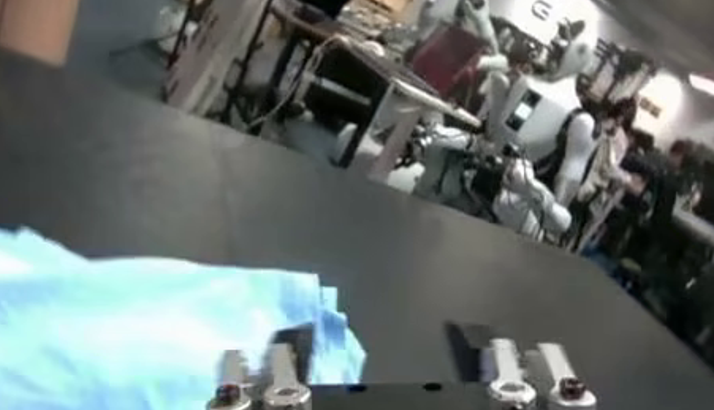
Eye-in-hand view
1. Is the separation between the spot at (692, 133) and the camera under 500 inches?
yes
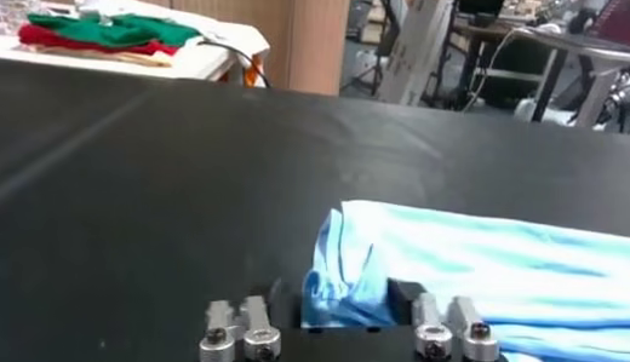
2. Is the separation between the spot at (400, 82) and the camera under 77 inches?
no
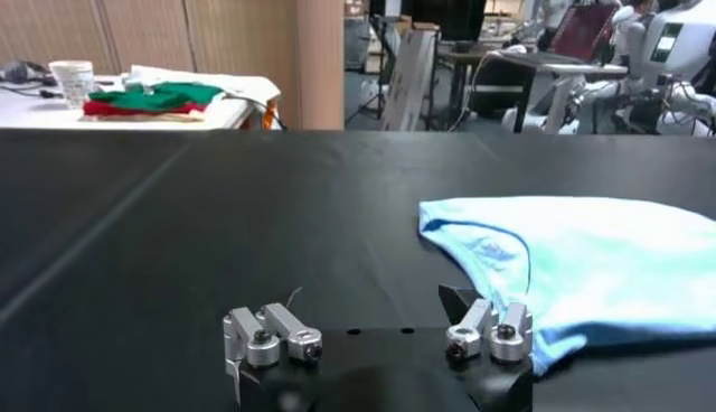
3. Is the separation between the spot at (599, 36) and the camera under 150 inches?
yes
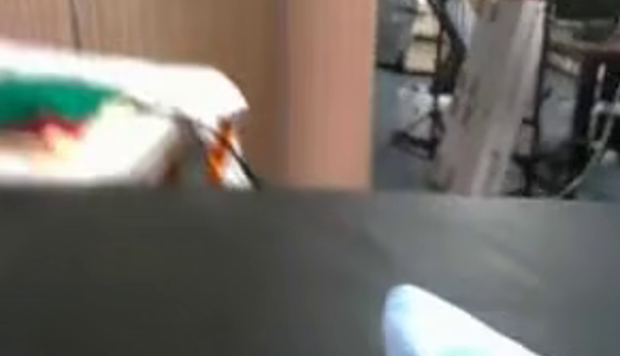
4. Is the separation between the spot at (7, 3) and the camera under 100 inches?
yes
